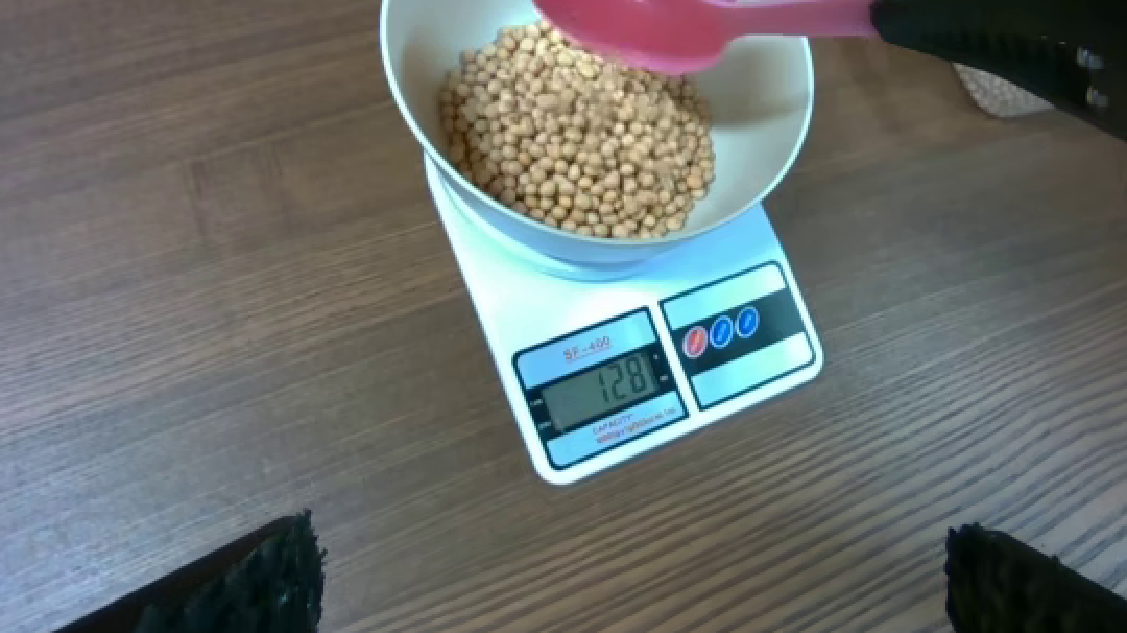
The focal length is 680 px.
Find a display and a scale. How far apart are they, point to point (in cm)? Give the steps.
Display: pixel (618, 381), depth ≈ 31.3 cm
Scale: pixel (645, 347), depth ≈ 31.6 cm
Gap across the image ≈ 2.0 cm
Depth gap = 31.6 - 31.3 = 0.3 cm
Distance = sqrt(gap across the image^2 + depth gap^2) = sqrt(2.0^2 + 0.3^2) = 2.0 cm
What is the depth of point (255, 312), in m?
0.301
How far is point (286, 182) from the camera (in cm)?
32.0
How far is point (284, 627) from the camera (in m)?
0.086
